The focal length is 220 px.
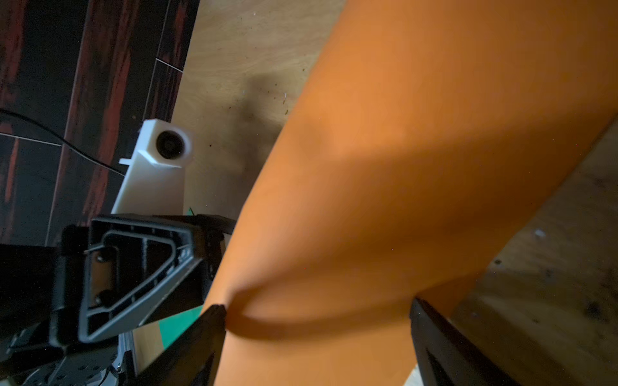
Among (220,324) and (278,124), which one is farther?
(278,124)

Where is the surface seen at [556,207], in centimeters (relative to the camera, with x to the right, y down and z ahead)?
(9.0, 0.6, 7.9)

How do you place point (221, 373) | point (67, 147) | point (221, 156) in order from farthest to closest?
point (67, 147), point (221, 156), point (221, 373)

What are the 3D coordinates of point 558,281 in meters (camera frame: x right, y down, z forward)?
(0.088, 0.030, 0.077)

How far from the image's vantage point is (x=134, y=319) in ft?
0.37

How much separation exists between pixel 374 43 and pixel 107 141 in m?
0.65

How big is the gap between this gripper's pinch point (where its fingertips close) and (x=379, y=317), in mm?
29

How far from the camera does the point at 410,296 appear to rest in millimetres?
93

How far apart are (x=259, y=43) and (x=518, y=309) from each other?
0.29 metres

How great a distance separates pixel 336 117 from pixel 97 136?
640mm

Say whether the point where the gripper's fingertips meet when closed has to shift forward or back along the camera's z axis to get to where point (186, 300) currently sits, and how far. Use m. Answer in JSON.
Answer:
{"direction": "forward", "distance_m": 0.052}

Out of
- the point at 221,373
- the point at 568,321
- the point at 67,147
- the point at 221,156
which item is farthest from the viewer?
the point at 67,147

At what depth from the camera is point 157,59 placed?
503 millimetres

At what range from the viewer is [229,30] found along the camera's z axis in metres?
0.32

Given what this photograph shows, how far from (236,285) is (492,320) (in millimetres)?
106

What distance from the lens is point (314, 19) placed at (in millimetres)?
186

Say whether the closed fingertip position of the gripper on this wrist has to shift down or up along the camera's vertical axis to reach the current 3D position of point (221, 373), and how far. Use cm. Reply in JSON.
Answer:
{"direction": "down", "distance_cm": 2.6}

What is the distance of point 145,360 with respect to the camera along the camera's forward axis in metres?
0.38

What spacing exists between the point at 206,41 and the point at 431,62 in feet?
1.44

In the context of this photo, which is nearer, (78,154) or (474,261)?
(474,261)

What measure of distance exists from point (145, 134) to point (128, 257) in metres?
0.09

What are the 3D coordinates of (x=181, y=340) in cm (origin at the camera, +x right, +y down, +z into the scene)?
(-4.3, 4.6, 7.1)

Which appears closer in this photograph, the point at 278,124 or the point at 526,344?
the point at 526,344

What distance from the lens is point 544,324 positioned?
78 mm

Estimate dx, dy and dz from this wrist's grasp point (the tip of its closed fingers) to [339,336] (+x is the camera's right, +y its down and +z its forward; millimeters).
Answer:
(11, 9, 0)

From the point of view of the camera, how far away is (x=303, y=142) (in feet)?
0.26

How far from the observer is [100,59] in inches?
17.49
